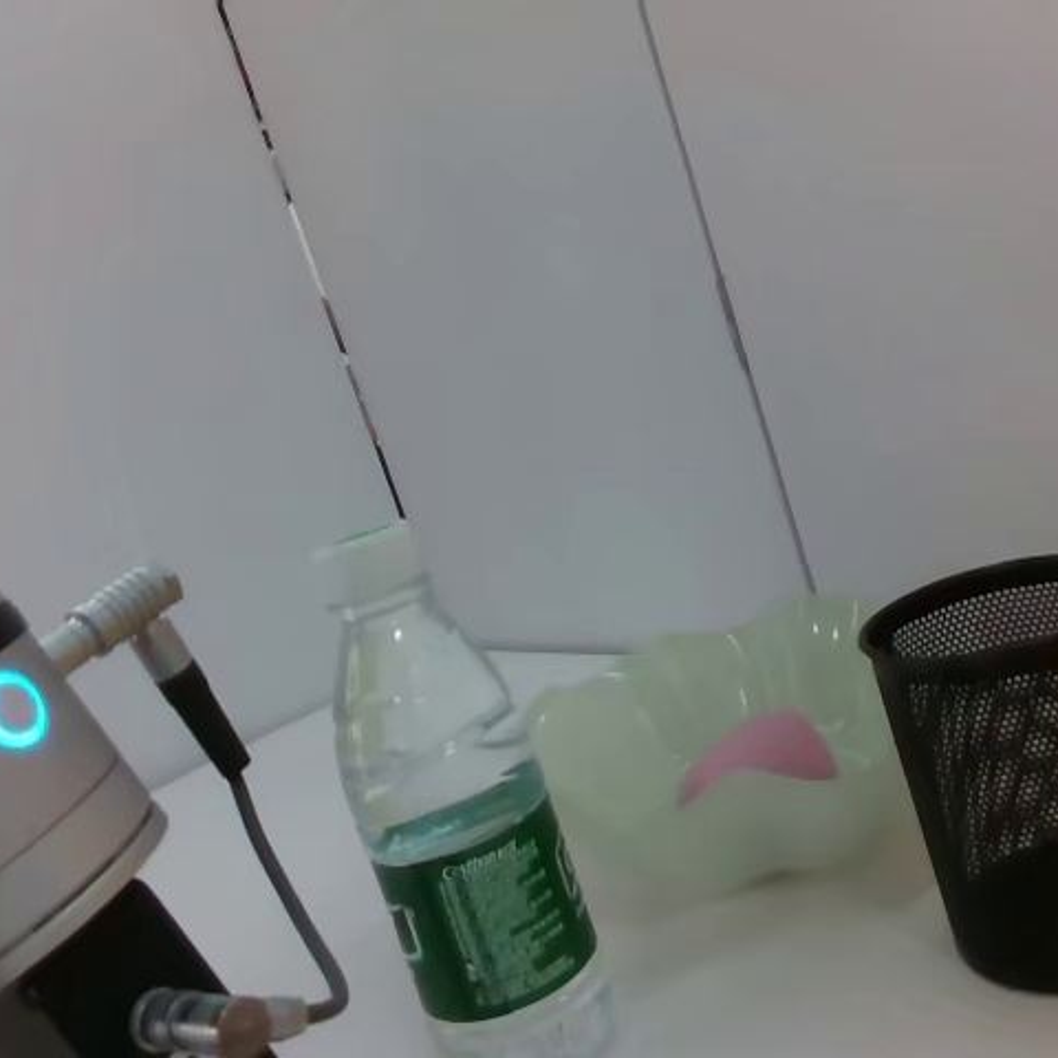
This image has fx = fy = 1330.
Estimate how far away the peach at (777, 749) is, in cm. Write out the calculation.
Physical span ≈ 5.1 cm
Opposite edges: (695, 764), (825, 741)
Span in pixels = sqrt((825 - 695)^2 + (764 - 741)^2) = 132 px
Distance = focal length * physical span / span in pixels = 1330 * 5.1 / 132 = 51.4 cm
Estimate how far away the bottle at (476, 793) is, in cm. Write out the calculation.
Physical span ≈ 5.9 cm
Opposite edges: (359, 836), (542, 770)
Span in pixels = sqrt((542 - 359)^2 + (836 - 770)^2) = 195 px
Distance = focal length * physical span / span in pixels = 1330 * 5.9 / 195 = 40.2 cm
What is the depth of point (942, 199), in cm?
56.6
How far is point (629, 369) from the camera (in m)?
0.758
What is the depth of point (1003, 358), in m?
0.571
